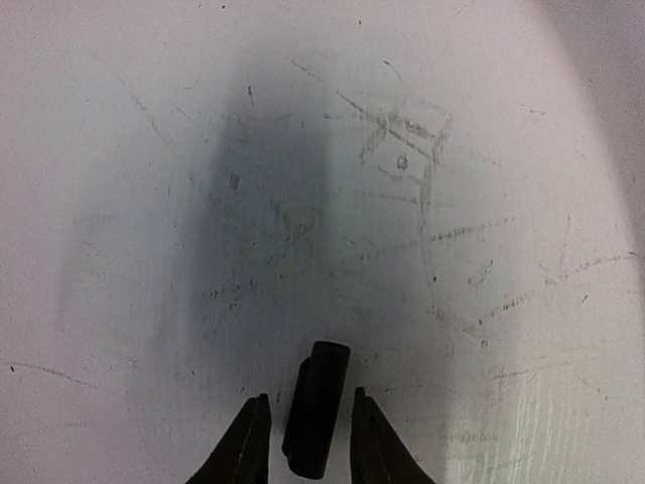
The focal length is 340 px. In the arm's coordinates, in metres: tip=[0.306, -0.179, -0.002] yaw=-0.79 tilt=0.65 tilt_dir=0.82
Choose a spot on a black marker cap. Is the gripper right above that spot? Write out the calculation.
Black marker cap: pixel (317, 408)
Spot straight below the gripper: (315, 409)
Gap right in the picture ≈ 0.001 m
Gap up in the picture ≈ 0.000 m
Picture right, in the arm's axes = (cos(yaw), sin(yaw)) = (cos(-0.79), sin(-0.79)) = (0.704, -0.710)
Picture up, in the arm's axes = (-sin(yaw), cos(yaw)) = (0.710, 0.704)
Move = gap right × picture right + gap up × picture up = 0.001 × (0.704, -0.710) + 0.000 × (0.710, 0.704) = (0.001, -0.001) m
New position = tip + move = (0.306, -0.179) + (0.001, -0.001) = (0.307, -0.180) m
Length of the move = √(0.001² + (-0.001)²) = 0.001 m
Lined up (within 0.02 m)? 0.001 < 0.02, so yes
